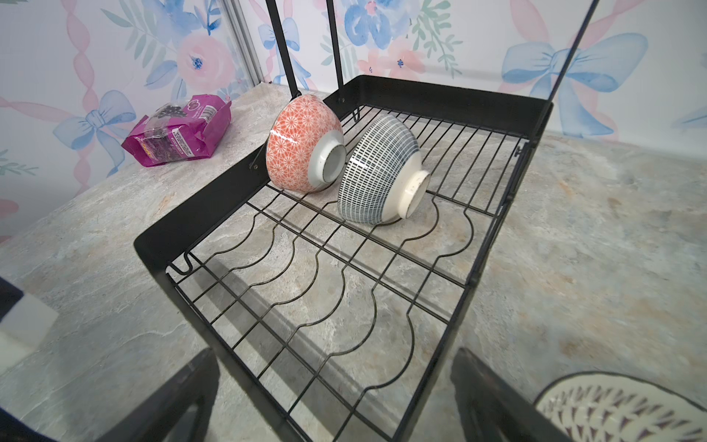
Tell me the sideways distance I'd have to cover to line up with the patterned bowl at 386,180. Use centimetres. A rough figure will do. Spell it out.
right: four centimetres

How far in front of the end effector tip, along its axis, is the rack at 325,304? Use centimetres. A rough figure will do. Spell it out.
thirteen centimetres

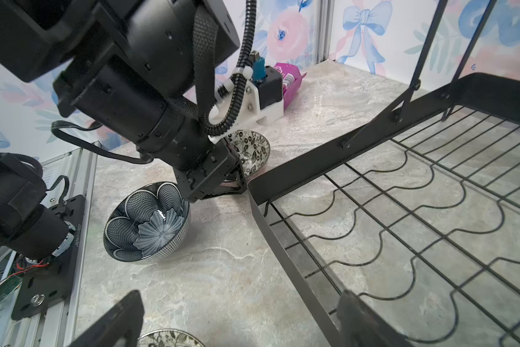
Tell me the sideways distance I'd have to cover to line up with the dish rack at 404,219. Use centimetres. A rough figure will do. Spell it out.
right: twenty centimetres

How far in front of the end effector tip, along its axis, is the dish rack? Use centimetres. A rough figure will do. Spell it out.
fifteen centimetres

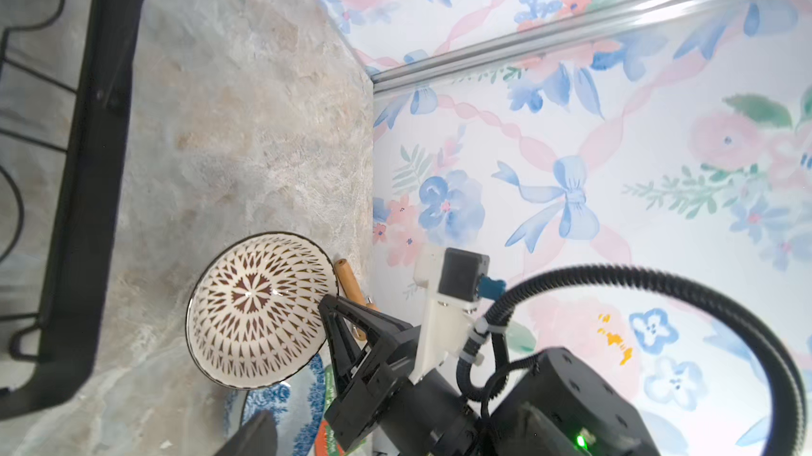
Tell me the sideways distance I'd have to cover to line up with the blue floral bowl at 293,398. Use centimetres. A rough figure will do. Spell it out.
left: twelve centimetres

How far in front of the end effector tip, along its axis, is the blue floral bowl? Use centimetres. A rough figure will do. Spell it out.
eighteen centimetres

